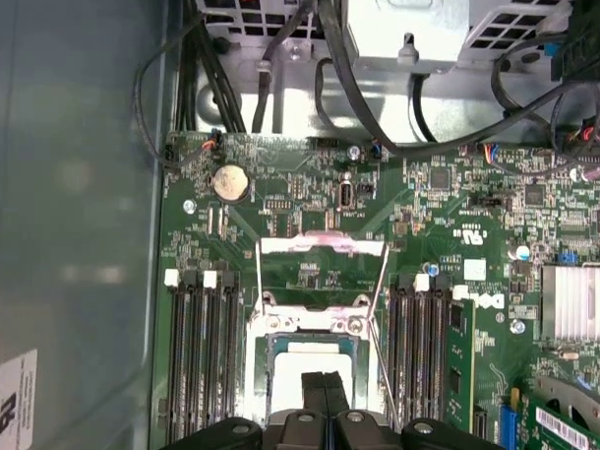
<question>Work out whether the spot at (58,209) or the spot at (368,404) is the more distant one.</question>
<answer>The spot at (368,404)</answer>
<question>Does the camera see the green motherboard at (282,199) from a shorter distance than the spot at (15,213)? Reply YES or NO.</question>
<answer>NO</answer>
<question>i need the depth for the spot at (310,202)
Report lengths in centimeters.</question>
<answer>22.9 centimeters</answer>
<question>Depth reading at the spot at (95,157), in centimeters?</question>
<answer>15.6 centimeters</answer>
